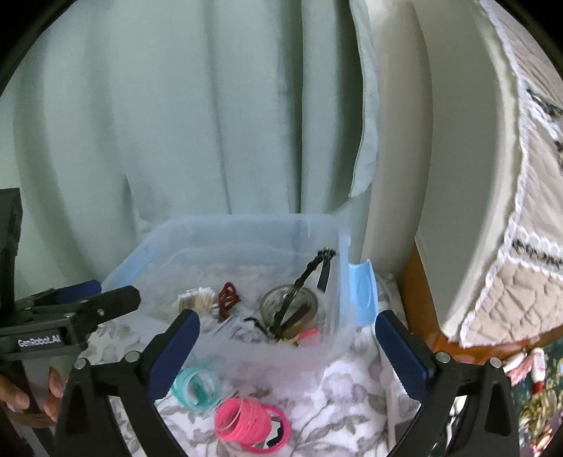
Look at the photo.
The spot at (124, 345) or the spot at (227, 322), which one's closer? spot at (227, 322)
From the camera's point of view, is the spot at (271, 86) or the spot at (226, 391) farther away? spot at (226, 391)
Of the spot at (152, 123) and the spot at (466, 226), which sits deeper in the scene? spot at (152, 123)
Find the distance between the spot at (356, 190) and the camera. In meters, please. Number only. 0.244
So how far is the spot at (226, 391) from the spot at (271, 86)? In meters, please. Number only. 0.405
